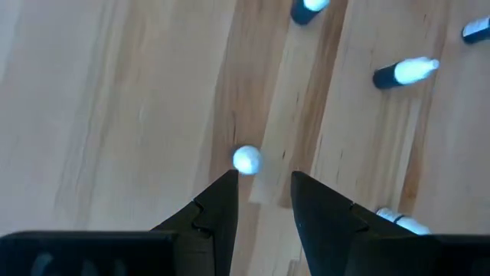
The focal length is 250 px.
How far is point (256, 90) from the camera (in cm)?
19.2
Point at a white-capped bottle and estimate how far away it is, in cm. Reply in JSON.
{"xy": [412, 70], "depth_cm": 17.6}
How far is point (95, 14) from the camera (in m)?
0.170
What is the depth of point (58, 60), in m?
0.166
